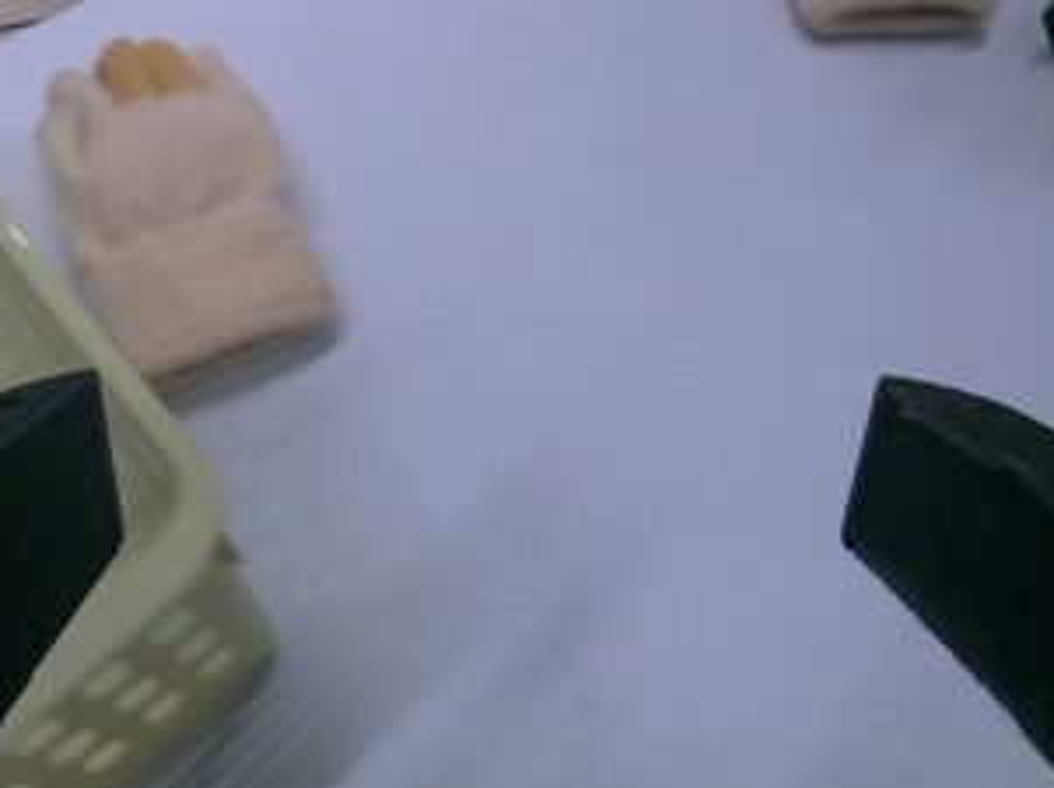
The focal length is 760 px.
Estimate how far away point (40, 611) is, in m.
0.071
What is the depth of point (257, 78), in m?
0.339
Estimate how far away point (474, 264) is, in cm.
26.8
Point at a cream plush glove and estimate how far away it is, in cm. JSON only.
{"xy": [183, 236], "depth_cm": 25.3}
